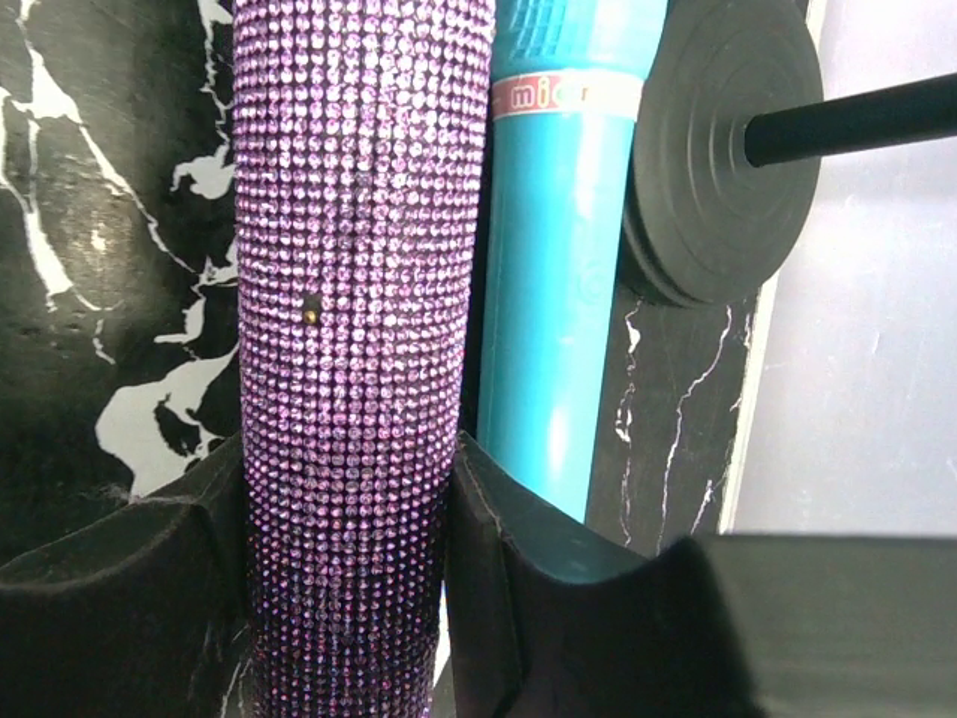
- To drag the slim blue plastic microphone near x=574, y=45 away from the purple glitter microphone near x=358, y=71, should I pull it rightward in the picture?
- Yes
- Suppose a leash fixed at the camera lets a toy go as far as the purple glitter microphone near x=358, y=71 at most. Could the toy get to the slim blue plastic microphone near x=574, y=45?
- No
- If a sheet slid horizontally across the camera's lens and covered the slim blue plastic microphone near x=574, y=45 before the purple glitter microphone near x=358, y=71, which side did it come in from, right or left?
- Right
